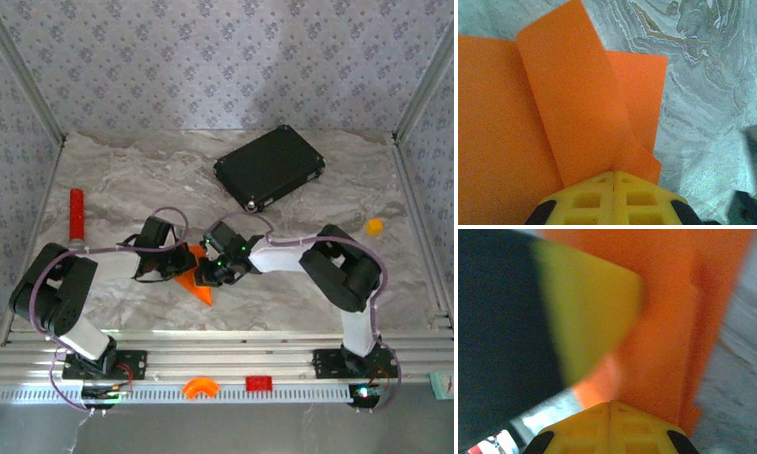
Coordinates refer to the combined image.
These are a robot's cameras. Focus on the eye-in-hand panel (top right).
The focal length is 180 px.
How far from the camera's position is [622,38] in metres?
0.08

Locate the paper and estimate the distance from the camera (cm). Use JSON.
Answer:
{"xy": [574, 93], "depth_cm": 6.2}

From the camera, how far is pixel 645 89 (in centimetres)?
9.1

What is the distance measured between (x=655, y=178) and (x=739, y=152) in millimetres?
206

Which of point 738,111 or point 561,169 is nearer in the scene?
point 561,169

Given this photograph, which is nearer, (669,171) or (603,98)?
(603,98)

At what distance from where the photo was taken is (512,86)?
0.06 m

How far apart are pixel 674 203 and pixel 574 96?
0.05 metres

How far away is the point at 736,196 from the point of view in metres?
0.12

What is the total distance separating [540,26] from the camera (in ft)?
0.17

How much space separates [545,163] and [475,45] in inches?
1.72

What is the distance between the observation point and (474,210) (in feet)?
0.19

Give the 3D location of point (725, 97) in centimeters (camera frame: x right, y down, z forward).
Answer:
(10.6, -1.4, 16.6)

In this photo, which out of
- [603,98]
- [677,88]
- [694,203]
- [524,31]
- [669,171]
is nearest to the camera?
[524,31]

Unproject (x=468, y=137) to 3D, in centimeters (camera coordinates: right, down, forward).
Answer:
(-4.0, 0.7, 5.1)

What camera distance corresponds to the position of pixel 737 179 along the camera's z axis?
28.5 centimetres

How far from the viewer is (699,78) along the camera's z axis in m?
0.13

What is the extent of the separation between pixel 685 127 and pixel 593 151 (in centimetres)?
8.3
